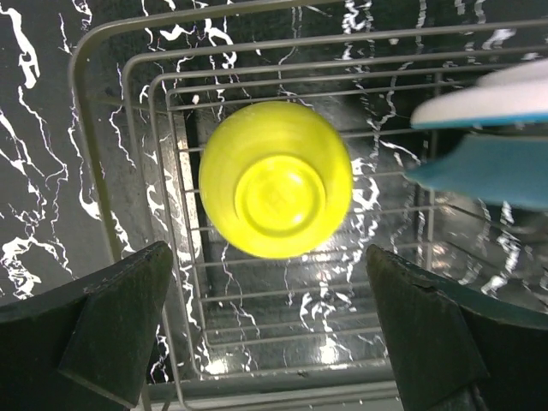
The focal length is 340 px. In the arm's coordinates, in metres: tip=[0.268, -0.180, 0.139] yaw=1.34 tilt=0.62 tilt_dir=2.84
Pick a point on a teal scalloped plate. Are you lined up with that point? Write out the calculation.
Teal scalloped plate: pixel (488, 167)
Going straight down, the gripper lands at: (267, 221)
Offset right in the image: about 0.096 m
Offset up in the image: about 0.039 m
Image right, in the arm's axes = (cos(yaw), sin(yaw)) = (cos(1.34), sin(1.34)) = (0.229, 0.973)
Image up, in the arm's axes = (-sin(yaw), cos(yaw)) = (-0.973, 0.229)
Move = offset right * image right + offset up * image up = 0.096 * (0.229, 0.973) + 0.039 * (-0.973, 0.229) = (-0.016, 0.102) m
Goal = tip + move = (0.268, -0.180) + (-0.016, 0.102) = (0.252, -0.078) m
Length of the move = sqrt((-0.016)^2 + 0.102^2) = 0.103 m
Lined up (within 0.02 m)? 0.103 >= 0.02, so no
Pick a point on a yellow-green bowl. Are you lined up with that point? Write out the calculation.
Yellow-green bowl: pixel (276, 178)
Going straight down, the gripper lands at: (267, 221)
Offset right in the image: about 0.005 m
Offset up in the image: about 0.026 m
Image right, in the arm's axes = (cos(yaw), sin(yaw)) = (cos(1.34), sin(1.34)) = (0.229, 0.973)
Image up, in the arm's axes = (-sin(yaw), cos(yaw)) = (-0.973, 0.229)
Move = offset right * image right + offset up * image up = 0.005 * (0.229, 0.973) + 0.026 * (-0.973, 0.229) = (-0.024, 0.011) m
Goal = tip + move = (0.268, -0.180) + (-0.024, 0.011) = (0.244, -0.169) m
Length of the move = sqrt((-0.024)^2 + 0.011^2) = 0.026 m
Lined up (within 0.02 m)? 0.026 >= 0.02, so no
